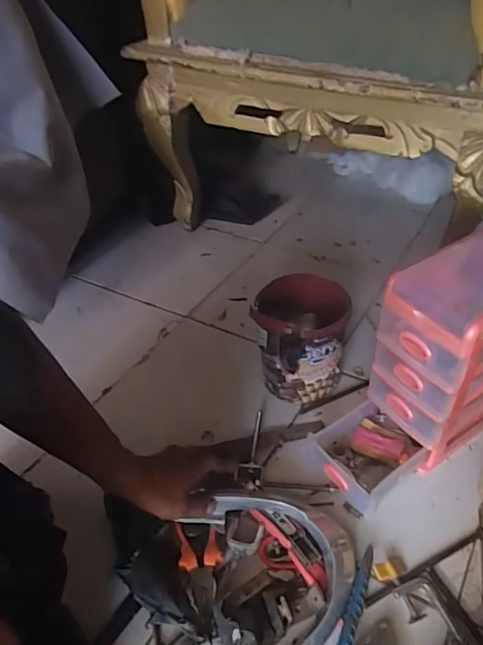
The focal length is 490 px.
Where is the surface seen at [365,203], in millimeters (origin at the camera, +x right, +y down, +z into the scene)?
(336, -296, 1292)

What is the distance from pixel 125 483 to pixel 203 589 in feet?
0.56

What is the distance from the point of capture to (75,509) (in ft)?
2.07

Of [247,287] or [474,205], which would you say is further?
[247,287]

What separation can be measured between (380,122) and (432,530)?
622 millimetres

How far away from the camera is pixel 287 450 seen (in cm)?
69.8

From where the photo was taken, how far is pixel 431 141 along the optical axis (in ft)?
2.54

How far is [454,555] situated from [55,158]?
78.3cm

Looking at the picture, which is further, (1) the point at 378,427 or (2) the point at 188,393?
(2) the point at 188,393

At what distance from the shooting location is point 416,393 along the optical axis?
1.941 feet

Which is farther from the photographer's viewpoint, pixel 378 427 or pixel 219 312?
pixel 219 312

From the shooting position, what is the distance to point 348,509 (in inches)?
24.29

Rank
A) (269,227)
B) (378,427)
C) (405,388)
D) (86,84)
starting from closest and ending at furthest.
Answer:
(405,388), (378,427), (86,84), (269,227)

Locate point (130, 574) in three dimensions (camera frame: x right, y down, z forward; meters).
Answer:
(-0.129, 0.307, 0.576)

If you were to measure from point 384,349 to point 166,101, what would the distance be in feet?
2.05

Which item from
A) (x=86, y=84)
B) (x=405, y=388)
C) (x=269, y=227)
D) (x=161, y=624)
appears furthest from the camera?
(x=269, y=227)

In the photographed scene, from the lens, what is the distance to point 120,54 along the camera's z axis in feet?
3.00

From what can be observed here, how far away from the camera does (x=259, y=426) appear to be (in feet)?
2.39

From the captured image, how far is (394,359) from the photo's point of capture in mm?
605

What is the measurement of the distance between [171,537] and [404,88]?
2.312 feet

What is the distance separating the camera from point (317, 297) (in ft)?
2.43

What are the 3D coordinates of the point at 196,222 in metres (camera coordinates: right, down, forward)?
(-0.088, -0.212, 1.170)

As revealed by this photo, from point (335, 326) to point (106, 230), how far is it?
645 mm
